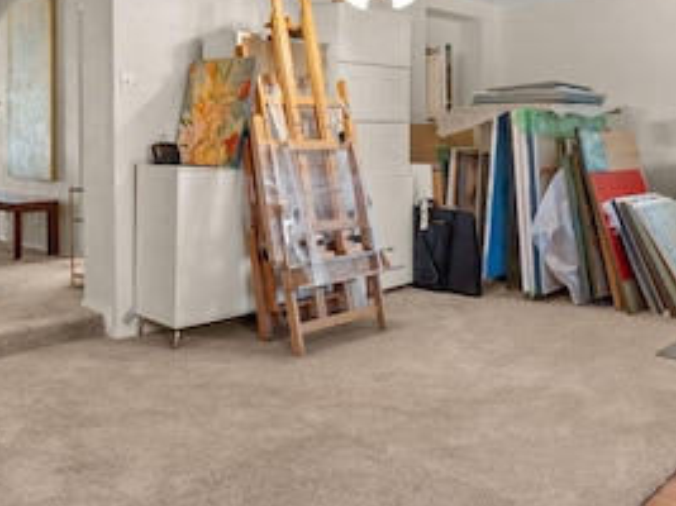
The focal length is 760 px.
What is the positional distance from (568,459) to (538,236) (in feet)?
9.06

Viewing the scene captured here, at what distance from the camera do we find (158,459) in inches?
113

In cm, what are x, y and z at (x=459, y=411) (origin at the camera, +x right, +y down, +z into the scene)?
(50, 64, 333)

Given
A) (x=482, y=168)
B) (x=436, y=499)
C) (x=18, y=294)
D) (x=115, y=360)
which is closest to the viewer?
(x=436, y=499)

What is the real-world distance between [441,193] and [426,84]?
3.84 ft

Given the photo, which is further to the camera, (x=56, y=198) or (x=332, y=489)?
(x=56, y=198)

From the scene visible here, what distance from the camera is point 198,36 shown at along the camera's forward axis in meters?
4.60

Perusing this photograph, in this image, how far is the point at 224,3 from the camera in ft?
15.4

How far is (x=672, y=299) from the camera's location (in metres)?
5.04

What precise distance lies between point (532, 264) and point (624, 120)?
6.33 ft

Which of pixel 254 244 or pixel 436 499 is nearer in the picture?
pixel 436 499

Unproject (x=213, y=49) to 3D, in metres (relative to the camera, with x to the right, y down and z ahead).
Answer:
(-0.78, -1.28, 4.61)

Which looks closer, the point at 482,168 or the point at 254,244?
the point at 254,244

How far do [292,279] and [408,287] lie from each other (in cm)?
179

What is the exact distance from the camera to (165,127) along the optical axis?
457 centimetres

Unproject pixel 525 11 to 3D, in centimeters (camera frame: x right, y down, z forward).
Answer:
(175, -226, 688)

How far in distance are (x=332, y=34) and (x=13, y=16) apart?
11.5 ft

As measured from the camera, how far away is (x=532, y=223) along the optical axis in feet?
17.9

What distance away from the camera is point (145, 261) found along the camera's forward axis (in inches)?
171

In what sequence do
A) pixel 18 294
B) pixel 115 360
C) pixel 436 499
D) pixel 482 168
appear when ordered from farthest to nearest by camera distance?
1. pixel 482 168
2. pixel 18 294
3. pixel 115 360
4. pixel 436 499

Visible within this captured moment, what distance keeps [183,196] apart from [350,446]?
176cm

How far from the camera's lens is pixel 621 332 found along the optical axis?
461 cm

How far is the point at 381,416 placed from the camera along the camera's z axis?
3.27m
